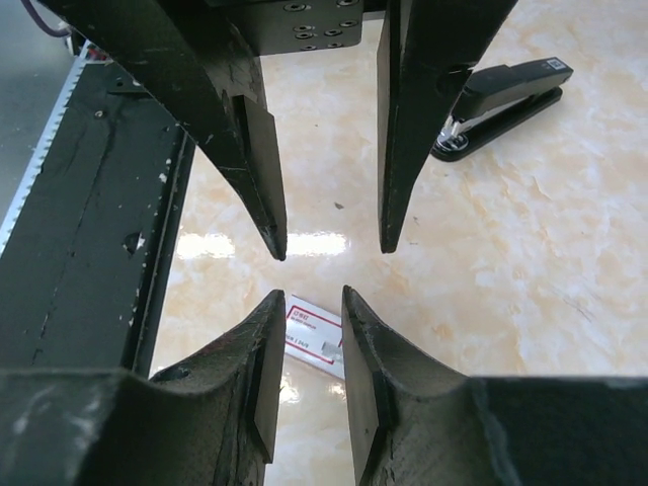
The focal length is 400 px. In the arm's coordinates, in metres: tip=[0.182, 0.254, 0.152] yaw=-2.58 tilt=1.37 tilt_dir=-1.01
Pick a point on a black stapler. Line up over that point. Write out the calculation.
Black stapler: at (500, 96)
Going straight down, the gripper lands at: (313, 373)
Gap right in the image ≈ 0.146 m
Gap up in the image ≈ 0.202 m
Image right, in the arm's axes = (cos(yaw), sin(yaw)) = (cos(-2.58), sin(-2.58)) = (-0.846, -0.533)
Image up, in the arm's axes = (-sin(yaw), cos(yaw)) = (0.533, -0.846)
Move = gap right · image right + gap up · image up = 0.146 · (-0.846, -0.533) + 0.202 · (0.533, -0.846) = (-0.016, -0.249) m
Target = tip + move = (0.182, 0.254) + (-0.016, -0.249) = (0.166, 0.005) m
Distance to move = √((-0.016)² + (-0.249)²) = 0.250 m
Lined up already (within 0.02 m)? 0.250 ≥ 0.02, so no
